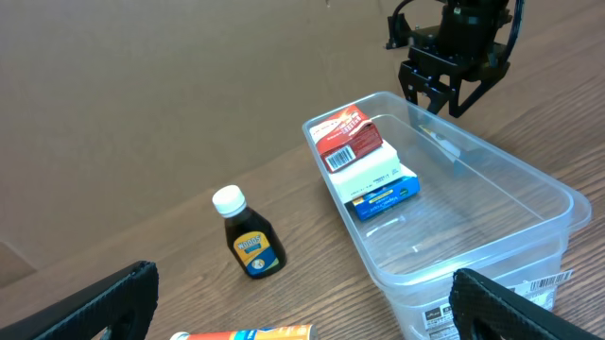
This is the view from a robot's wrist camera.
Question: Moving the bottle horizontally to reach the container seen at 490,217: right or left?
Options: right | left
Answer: right

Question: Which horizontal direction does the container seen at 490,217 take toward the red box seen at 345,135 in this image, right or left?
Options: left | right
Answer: left

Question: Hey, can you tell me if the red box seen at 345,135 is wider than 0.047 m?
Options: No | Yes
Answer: Yes

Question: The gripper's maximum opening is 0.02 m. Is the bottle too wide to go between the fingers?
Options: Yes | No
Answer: Yes

